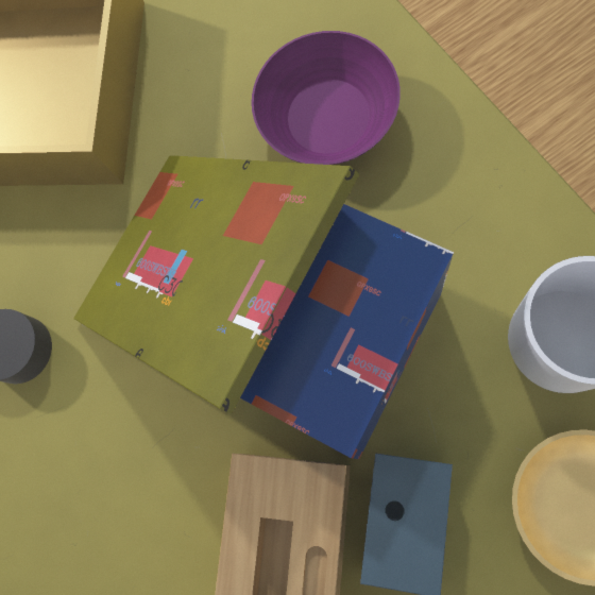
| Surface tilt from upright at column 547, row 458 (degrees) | 51 |
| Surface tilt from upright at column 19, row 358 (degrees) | 90 |
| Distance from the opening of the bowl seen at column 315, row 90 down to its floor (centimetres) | 3 |
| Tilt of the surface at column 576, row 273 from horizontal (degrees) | 89 |
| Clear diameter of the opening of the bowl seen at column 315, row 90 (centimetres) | 10 |
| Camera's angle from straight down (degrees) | 16 |
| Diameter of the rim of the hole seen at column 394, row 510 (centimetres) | 1 |
